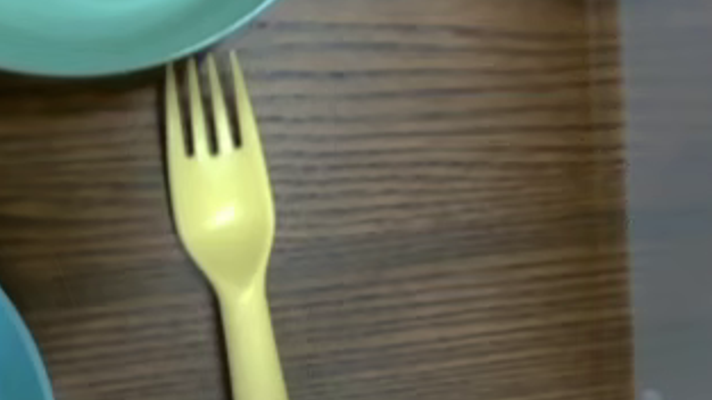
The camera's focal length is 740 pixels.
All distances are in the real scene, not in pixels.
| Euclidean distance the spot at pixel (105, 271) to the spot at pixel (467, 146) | 10.4 centimetres |
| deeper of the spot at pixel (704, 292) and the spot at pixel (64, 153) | The spot at pixel (704, 292) |
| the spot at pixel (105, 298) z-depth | 18.5 centimetres |
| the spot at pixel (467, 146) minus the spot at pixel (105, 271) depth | 2.8 centimetres |
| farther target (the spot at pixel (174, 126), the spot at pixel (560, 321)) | The spot at pixel (560, 321) |
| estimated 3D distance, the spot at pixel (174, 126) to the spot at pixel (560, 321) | 12.5 centimetres |
